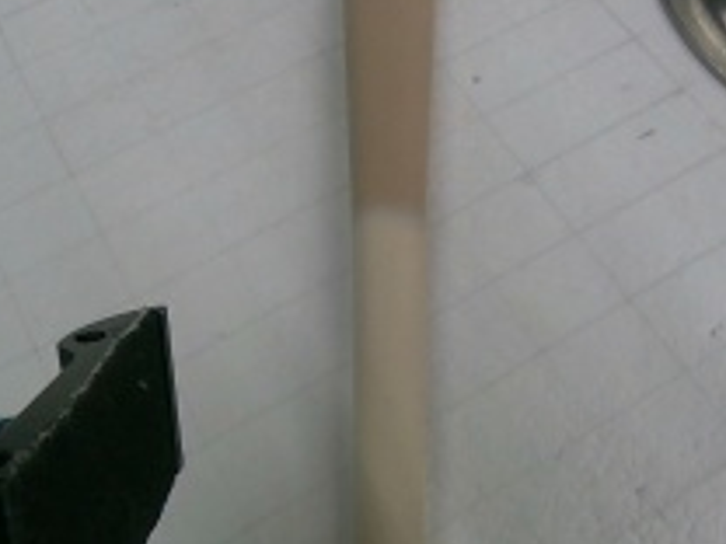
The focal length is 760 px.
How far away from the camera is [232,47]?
0.205 m

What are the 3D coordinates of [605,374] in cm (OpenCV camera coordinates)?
(5.2, 2.2, 16.0)

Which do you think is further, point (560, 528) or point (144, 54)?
point (144, 54)

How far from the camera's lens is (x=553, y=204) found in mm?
179

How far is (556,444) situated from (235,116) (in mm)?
111

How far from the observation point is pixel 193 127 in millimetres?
194

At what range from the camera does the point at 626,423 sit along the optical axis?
15.5 cm

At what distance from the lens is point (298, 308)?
17.1cm

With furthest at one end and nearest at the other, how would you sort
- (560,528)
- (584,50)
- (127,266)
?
(584,50) → (127,266) → (560,528)

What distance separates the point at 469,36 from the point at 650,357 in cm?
9.6

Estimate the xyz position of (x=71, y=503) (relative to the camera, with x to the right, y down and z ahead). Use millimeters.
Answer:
(-28, 22, 73)

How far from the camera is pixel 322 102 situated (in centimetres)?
19.5

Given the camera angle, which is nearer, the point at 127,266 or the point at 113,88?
the point at 127,266

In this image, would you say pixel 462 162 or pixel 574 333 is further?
pixel 462 162

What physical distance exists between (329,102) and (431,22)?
0.116ft

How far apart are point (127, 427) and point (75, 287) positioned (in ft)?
0.325

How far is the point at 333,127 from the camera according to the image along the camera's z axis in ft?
0.629

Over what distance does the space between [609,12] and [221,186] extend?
4.41 inches

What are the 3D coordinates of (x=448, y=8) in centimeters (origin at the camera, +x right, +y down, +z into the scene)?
(2.3, -7.0, 20.7)

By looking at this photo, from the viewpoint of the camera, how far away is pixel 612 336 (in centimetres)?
16.4

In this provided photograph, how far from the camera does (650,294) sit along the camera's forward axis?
0.549 ft

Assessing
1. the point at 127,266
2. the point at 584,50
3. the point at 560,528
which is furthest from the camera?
the point at 584,50

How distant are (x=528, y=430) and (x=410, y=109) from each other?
0.273 ft
